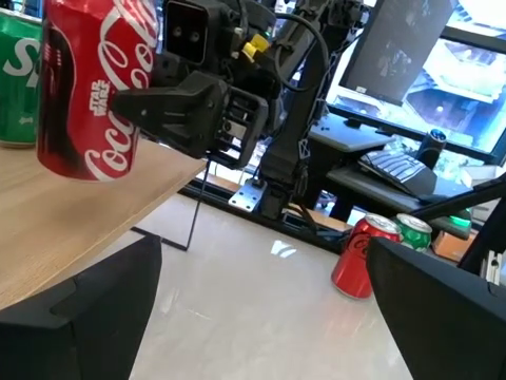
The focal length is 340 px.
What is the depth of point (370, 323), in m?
0.48
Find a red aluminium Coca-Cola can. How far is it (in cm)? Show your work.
Location: (374, 226)
Edges: (345, 293), (385, 217)
Span in the image = sqrt((385 - 345)^2 + (293 - 217)^2) = 86 px
Real span: about 13.1 cm
Depth = focal length * real span / span in the image = 340 * 13.1 / 86 = 51.8 cm
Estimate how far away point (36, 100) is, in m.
0.33
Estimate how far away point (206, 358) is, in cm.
35.6
